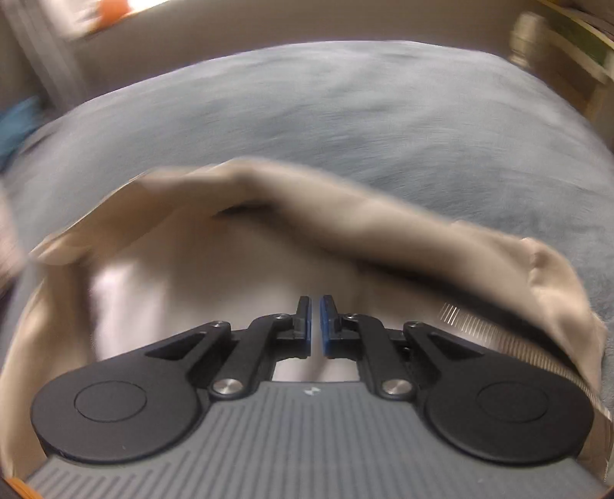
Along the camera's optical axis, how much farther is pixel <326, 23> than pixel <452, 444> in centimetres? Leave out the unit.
89.8
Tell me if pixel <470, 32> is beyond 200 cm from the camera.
No
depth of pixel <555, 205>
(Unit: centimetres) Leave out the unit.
22.9
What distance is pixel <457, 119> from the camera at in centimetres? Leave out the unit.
30.2
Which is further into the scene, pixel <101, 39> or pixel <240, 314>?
pixel <101, 39>
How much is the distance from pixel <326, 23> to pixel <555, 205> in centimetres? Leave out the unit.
111.5
